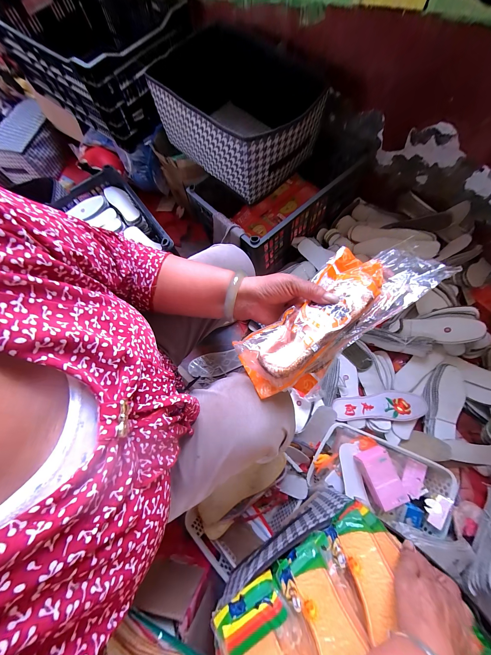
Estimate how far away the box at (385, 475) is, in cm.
51.4
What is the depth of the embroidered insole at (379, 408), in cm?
63.8
